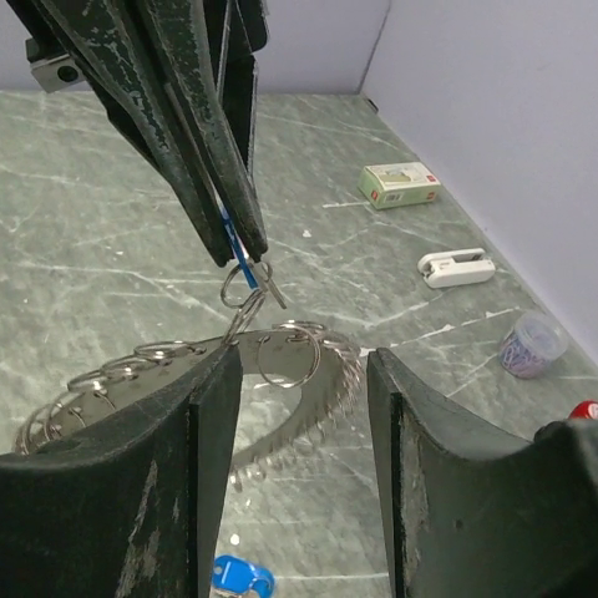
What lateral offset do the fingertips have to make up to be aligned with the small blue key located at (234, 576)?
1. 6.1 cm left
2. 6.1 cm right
1. 6.1 cm left
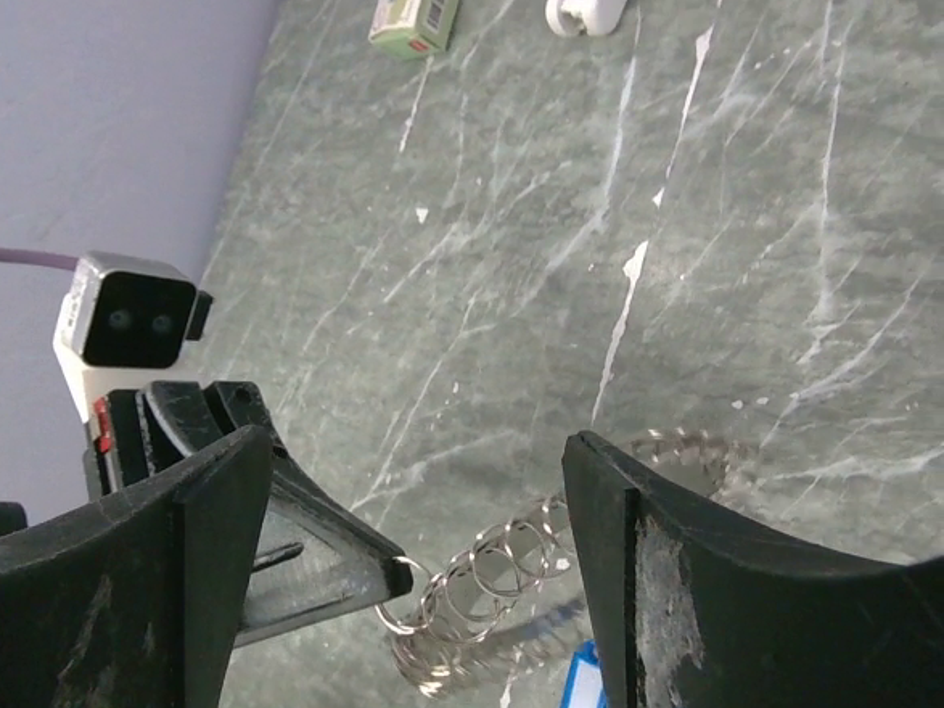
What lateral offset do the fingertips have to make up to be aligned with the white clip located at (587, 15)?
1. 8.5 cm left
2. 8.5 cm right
2. 8.5 cm right
